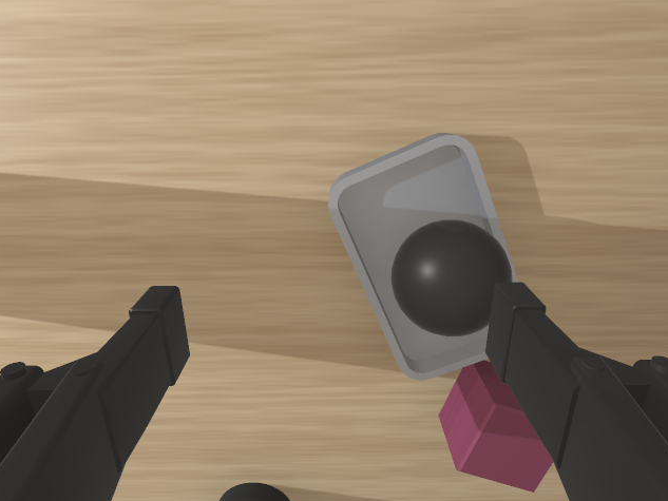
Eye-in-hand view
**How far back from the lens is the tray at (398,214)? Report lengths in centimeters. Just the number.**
23.1

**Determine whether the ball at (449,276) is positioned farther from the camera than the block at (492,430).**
no

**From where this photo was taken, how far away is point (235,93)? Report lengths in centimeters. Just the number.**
21.5

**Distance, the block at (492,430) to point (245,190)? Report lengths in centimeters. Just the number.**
17.9

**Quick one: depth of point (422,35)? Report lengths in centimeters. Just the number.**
20.7

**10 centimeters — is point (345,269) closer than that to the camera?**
no

